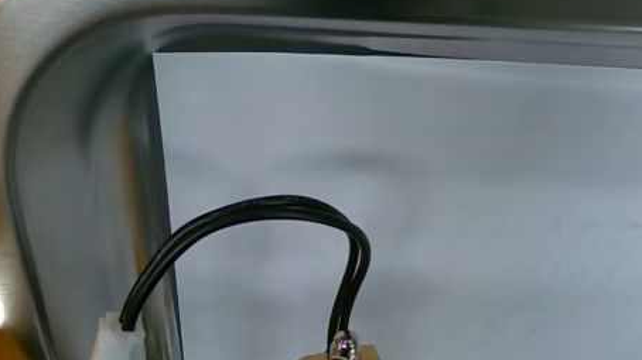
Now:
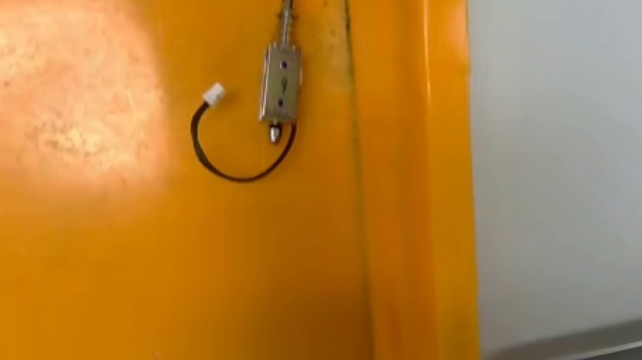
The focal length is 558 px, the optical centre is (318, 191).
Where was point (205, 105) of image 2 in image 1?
out of view
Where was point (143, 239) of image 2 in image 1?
out of view
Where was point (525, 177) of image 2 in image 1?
out of view
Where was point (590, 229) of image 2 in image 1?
out of view
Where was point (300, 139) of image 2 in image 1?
out of view
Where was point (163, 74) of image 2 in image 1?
out of view
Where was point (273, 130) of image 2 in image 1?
out of view
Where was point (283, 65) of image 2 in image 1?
out of view
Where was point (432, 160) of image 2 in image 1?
out of view
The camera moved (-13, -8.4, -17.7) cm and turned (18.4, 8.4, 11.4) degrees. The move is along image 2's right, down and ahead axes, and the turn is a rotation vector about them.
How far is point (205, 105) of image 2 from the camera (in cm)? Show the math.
Same point in image 1: out of view, so can't triangulate
Estimated depth ≈ 22.7 cm
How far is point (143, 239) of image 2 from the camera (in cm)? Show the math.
Same point in image 1: out of view, so can't triangulate
Estimated depth ≈ 22.9 cm
